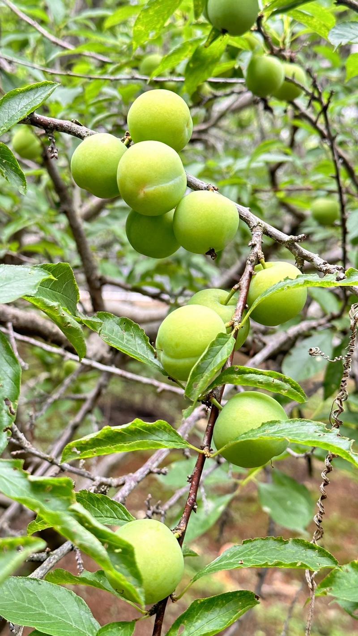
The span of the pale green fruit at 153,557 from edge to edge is 0.03 m.
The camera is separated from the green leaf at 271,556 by 0.31 m.
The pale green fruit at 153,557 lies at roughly 0.29 m from the camera.
